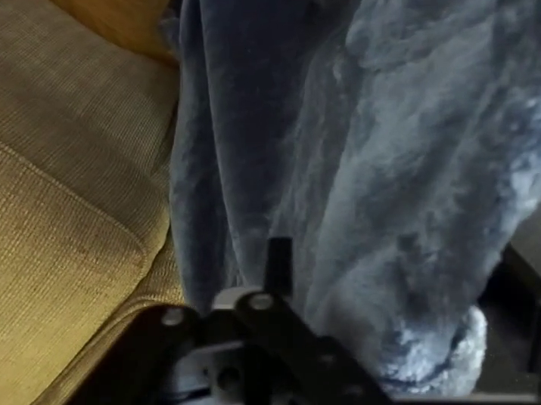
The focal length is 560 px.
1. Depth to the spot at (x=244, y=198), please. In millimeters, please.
369 mm or so.
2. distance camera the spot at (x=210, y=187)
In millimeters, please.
Somewhere near 563 mm.
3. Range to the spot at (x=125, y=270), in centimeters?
It's roughly 61.7 cm from the lens.
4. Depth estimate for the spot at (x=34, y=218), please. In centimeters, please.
The camera is 56.5 cm from the spot at (x=34, y=218).
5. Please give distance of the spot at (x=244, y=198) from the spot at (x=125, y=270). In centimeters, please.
Just about 29.6 cm.
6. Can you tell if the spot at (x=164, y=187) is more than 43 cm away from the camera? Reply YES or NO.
YES
